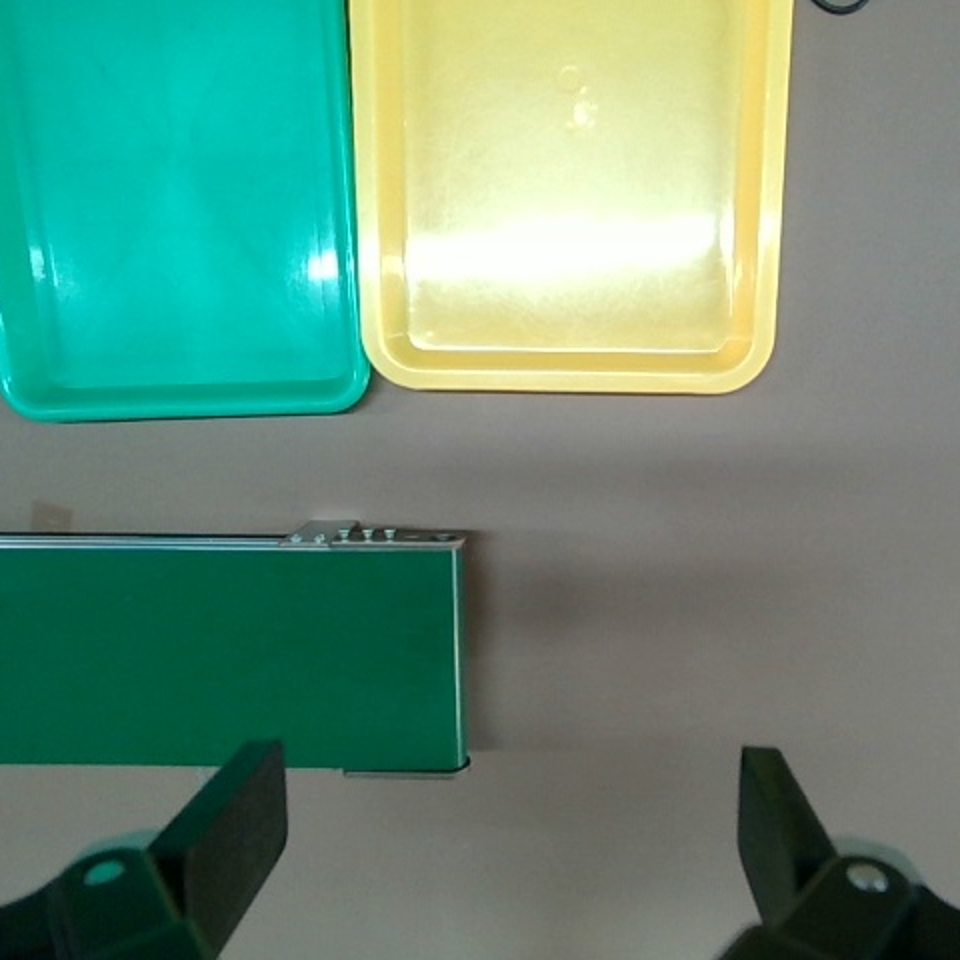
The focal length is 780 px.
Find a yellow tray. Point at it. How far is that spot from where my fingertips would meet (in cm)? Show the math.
Where the fingertips would meet: at (520, 765), depth: about 16.4 cm
Yellow tray: at (573, 159), depth: about 50.0 cm
Forward = object depth - fingertip depth = 50.0 - 16.4 = 33.6 cm
Right of the fingertips: about 1.2 cm
Down from the fingertips: about -27.0 cm
Distance = sqrt(forward^2 + right^2 + down^2) = sqrt(33.6^2 + 1.2^2 + (-27.0)^2) = 43.1 cm
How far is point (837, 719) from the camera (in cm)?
56.7
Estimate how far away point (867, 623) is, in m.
0.553
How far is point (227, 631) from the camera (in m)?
0.493
